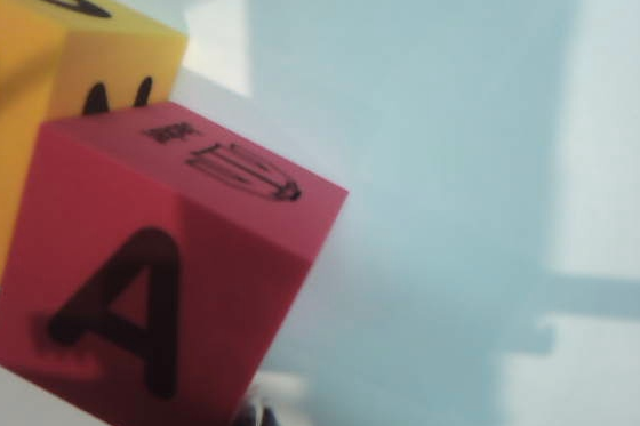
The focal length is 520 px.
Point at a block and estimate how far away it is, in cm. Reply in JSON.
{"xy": [168, 239], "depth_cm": 8.8}
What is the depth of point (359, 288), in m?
0.14
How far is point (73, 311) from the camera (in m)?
0.10
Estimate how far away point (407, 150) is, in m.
0.13
